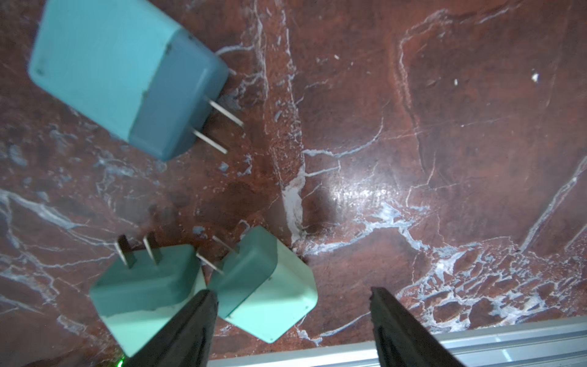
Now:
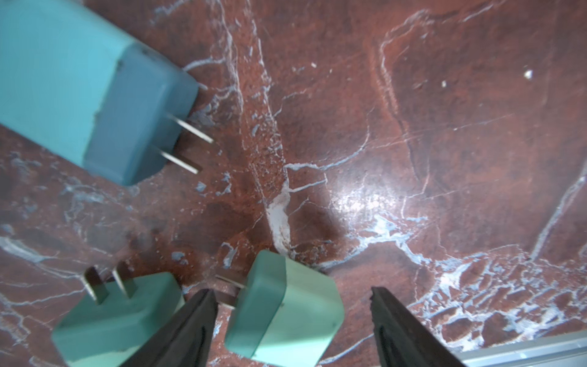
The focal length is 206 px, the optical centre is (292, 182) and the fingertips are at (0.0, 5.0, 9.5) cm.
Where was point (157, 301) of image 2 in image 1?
[182, 268]
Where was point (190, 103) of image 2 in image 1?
[221, 87]
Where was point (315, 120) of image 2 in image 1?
[334, 109]
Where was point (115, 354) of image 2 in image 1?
[146, 312]
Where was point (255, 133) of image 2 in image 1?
[277, 119]
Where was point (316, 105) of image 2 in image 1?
[335, 95]
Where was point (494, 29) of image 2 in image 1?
[507, 32]
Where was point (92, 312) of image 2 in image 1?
[124, 274]
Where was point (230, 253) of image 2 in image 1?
[246, 230]
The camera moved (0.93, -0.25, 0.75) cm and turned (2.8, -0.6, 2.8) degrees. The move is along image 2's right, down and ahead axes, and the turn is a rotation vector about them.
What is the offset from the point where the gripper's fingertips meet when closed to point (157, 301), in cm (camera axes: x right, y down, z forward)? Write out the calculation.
In image 1: (182, 268)
Lens distortion: small
With the camera's turn undone = (182, 268) rotated by (-2.8, 0.6, -2.8) degrees = (187, 285)
Shift in x = 187 - 157 = 30 px
Pixels from centre = 187 - 292 = -105 px
Depth = (focal length × move right - pixels from centre × move ahead) / shift = (206 × 0.93 - (-105) × 0.75) / 30 = (191.58 - (-78.75)) / 30 = 270.33 / 30 = 9.0 cm
Right of the camera ≈ -5.9 cm
Down from the camera ≈ 4.9 cm
From the fingertips = (right, down, depth) - fingertips = (-5.9, 4.9, 9.0) - (0.0, 5.0, 9.5) = (-5.9, -0.1, -0.5) cm
Would closing now pinch that exact spot? no
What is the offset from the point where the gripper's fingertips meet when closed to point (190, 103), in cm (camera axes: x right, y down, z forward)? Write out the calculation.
In image 1: (221, 87)
Lens distortion: small
With the camera's turn undone = (221, 87) rotated by (-2.8, 0.6, -2.8) degrees = (221, 103)
Shift in x = 221 - 190 = 31 px
Pixels from centre = 221 - 292 = -71 px
Depth = (focal length × move right - pixels from centre × move ahead) / shift = (206 × 0.93 - (-71) × 0.75) / 31 = (191.58 - (-53.25)) / 31 = 244.83 / 31 = 7.9 cm
Right of the camera ≈ -3.9 cm
Down from the camera ≈ -2.8 cm
From the fingertips = (right, down, depth) - fingertips = (-3.9, -2.8, 7.9) - (0.0, 5.0, 9.5) = (-3.9, -7.8, -1.6) cm
Would closing now pinch that exact spot? no
